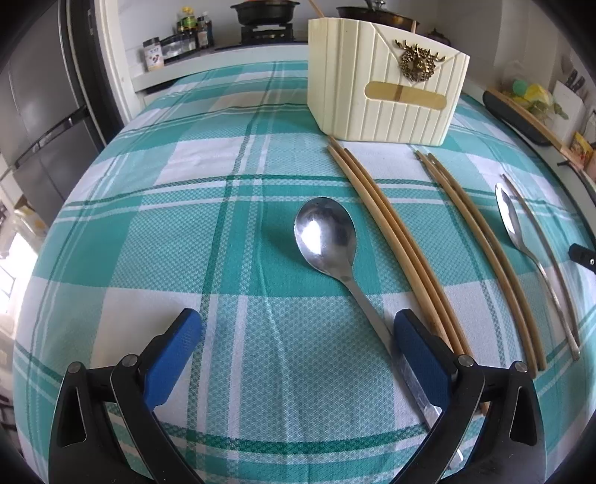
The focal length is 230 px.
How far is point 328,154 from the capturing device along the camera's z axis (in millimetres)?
193

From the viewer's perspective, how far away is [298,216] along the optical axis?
12.6 cm

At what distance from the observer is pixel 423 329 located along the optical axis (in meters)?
0.083

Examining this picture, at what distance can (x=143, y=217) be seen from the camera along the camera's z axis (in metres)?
0.152

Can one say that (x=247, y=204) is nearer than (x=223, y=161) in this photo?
Yes

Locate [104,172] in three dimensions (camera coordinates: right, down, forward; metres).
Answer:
(-0.237, -0.091, 0.199)

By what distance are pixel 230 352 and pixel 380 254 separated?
100 millimetres

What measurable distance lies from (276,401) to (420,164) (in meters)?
0.226

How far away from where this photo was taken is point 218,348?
0.101m

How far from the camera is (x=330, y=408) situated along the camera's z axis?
0.278 ft

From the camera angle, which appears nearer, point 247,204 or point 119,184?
point 247,204

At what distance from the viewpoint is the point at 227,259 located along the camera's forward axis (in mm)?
131

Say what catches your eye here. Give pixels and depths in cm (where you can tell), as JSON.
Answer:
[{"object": "steel spoon", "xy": [325, 234], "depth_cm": 12.7}, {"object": "fridge", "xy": [41, 112]}, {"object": "cream utensil holder", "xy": [384, 80], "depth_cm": 15.3}]

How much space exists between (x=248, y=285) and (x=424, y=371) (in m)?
0.096

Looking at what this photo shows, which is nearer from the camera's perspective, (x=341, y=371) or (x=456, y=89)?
(x=341, y=371)

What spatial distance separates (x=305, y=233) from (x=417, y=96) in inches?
7.16

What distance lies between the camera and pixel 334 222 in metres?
0.129

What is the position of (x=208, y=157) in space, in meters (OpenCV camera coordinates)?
(-0.083, -0.084, 0.195)
